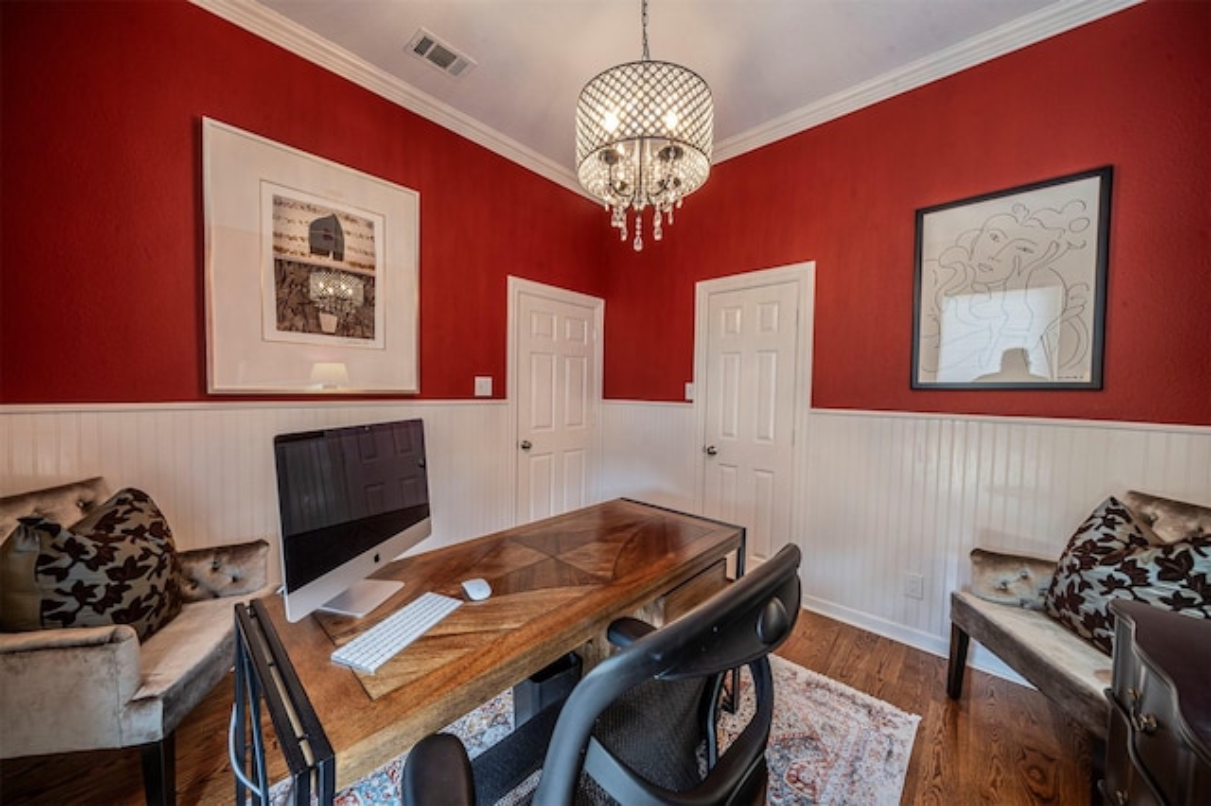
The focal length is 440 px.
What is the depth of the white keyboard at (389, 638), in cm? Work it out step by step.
Opposite edges: (346, 667), (454, 597)
True size ≈ 28.2 cm
Size in pixels = sqrt((454 - 346)^2 + (667 - 597)^2) = 129 px
Depth = focal length * true size / size in pixels = 440 * 28.2 / 129 = 96.2 cm
